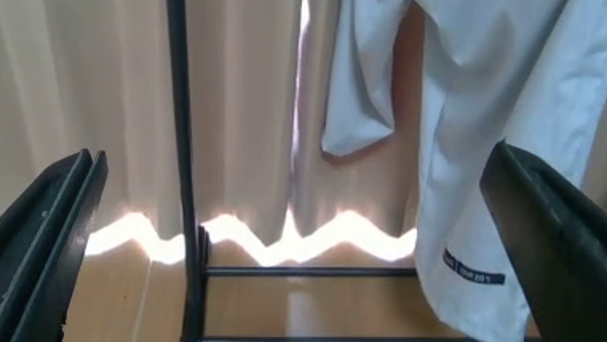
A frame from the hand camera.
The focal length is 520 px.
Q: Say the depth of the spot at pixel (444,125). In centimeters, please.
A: About 69.2 centimeters
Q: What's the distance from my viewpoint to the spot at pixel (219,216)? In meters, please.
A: About 1.030 meters
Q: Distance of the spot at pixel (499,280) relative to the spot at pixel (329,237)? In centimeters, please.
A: About 52.2 centimeters
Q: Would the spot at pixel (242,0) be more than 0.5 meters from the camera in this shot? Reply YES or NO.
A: YES
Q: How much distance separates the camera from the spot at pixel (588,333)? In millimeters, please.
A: About 142 millimeters
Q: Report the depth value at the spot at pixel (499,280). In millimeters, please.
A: About 578 millimeters
